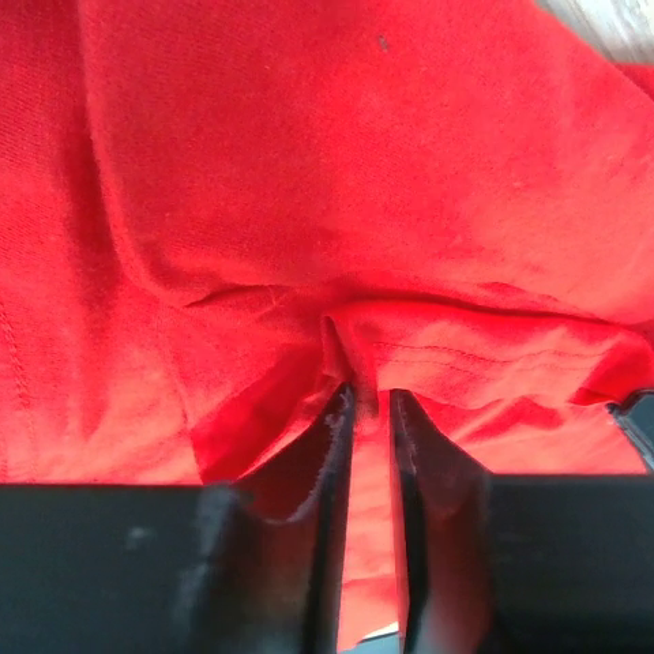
From the lens, the red cloth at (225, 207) is about 0.103 meters away.
The red cloth lies to the gripper's left.
